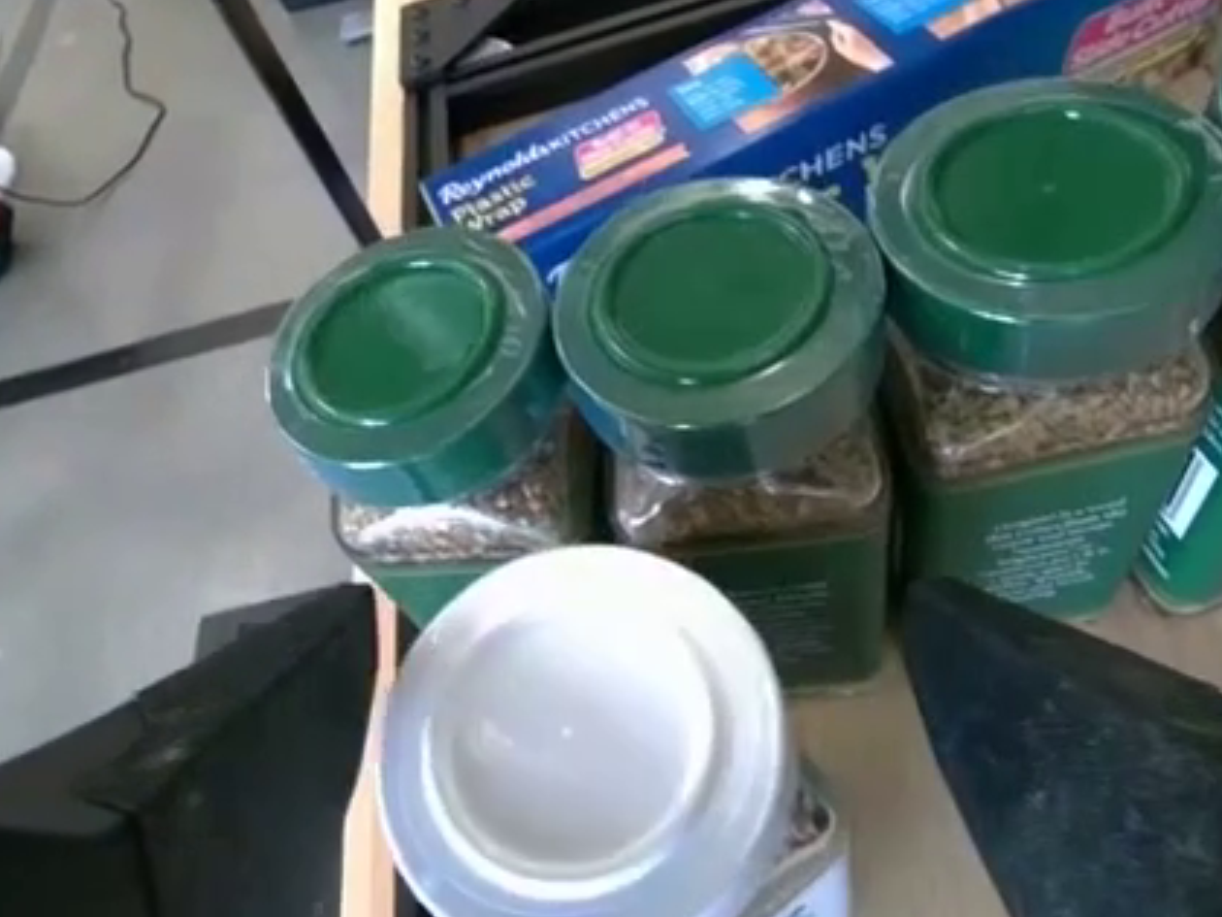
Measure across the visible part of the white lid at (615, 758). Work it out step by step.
Real span: about 3.9 cm
Edge pixels: (382, 758), (792, 758)
Apparent span = 792 - 382 = 410 px
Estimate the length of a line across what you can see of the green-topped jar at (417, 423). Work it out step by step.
Real span: about 3.7 cm
Edge pixels: (319, 473), (553, 356)
Apparent span = sqrt((553 - 319)^2 + (473 - 356)^2) = 262 px
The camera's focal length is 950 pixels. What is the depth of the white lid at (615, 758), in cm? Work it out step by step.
Distance = focal length * real span / apparent span = 950 * 3.9 / 410 = 9.0 cm
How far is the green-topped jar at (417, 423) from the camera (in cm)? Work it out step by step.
Distance = focal length * real span / apparent span = 950 * 3.7 / 262 = 13.4 cm
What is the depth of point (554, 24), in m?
0.429
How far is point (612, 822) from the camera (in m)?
0.085
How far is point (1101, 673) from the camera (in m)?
0.077
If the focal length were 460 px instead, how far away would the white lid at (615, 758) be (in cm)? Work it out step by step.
Distance = focal length * real span / apparent span = 460 * 3.9 / 410 = 4.4 cm
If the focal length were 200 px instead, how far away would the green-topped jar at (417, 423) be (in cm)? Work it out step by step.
Distance = focal length * real span / apparent span = 200 * 3.7 / 262 = 2.8 cm
